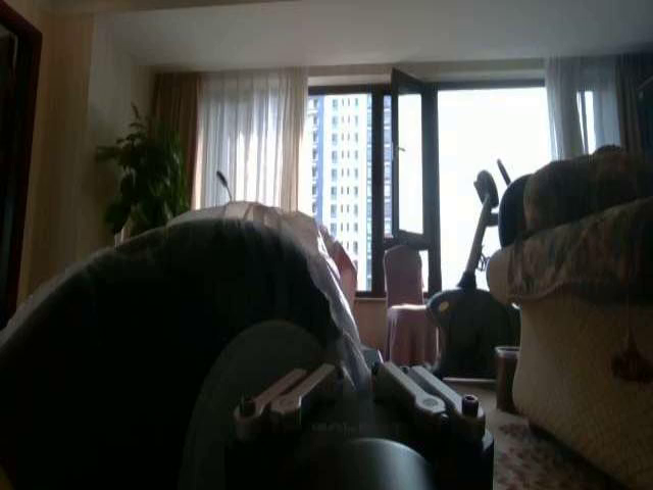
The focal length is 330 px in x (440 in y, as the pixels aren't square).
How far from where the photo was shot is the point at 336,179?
12.144 feet

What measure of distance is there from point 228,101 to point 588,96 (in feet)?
12.54

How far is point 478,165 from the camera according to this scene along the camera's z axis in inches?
140.36

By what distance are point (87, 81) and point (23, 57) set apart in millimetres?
461

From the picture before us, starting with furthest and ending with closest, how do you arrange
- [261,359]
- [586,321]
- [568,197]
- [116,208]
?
[116,208], [568,197], [586,321], [261,359]

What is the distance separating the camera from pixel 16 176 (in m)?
2.56

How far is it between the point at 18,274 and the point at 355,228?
291.6cm

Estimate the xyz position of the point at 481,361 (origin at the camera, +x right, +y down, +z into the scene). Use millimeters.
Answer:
(1137, 610, 2465)

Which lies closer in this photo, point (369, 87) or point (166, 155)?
point (166, 155)

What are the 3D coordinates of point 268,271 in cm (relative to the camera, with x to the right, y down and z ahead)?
(-3.8, 0.9, 21.0)

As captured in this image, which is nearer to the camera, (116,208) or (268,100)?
(116,208)

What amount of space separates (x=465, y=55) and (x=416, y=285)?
1.80 metres

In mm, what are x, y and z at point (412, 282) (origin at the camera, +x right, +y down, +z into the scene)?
(844, 222, 3331)

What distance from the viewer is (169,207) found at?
9.448 ft

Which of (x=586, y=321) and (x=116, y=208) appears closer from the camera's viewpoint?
(x=586, y=321)

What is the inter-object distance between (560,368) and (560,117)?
9.691ft

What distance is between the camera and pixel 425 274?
3.54 meters

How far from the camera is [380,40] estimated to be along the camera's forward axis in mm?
3114

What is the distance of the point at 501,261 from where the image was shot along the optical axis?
1495 millimetres

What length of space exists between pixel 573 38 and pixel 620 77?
0.71m

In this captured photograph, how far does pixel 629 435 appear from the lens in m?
0.94

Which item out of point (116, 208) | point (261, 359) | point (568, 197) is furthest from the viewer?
point (116, 208)

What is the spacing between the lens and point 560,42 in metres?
3.11
